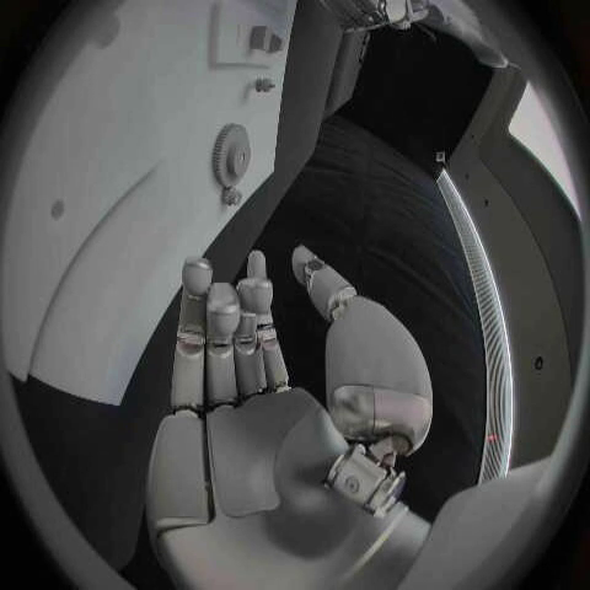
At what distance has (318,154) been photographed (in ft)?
4.05

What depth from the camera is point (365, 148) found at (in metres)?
1.46

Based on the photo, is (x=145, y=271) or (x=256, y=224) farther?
(x=256, y=224)

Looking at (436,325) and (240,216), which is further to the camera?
(436,325)

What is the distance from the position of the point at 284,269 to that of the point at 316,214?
380mm

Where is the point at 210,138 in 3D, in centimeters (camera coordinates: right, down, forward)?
(-7.8, -12.1, 12.3)

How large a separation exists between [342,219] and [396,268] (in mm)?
429

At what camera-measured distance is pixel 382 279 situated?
0.87 metres

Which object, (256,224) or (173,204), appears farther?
(256,224)

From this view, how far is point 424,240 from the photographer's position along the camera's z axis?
1.08 meters

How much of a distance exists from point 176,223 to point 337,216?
39.77 inches

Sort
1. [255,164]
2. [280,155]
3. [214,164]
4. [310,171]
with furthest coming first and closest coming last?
[310,171] → [280,155] → [255,164] → [214,164]

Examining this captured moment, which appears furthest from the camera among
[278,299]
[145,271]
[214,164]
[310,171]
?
[310,171]

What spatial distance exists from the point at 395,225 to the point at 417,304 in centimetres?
51.2

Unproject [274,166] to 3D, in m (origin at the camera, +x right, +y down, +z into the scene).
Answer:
(-0.034, -0.220, 0.317)

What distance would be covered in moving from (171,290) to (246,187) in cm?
16.5

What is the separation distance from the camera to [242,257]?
347mm

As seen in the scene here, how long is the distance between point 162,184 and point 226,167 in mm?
76

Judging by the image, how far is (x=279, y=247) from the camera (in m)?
0.87

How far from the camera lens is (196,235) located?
0.17 meters

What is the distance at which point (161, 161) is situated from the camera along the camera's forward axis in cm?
8.7

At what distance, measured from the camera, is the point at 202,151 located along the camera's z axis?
0.12 metres

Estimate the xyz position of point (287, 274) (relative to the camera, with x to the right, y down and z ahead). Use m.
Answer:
(-0.017, -0.075, 0.826)
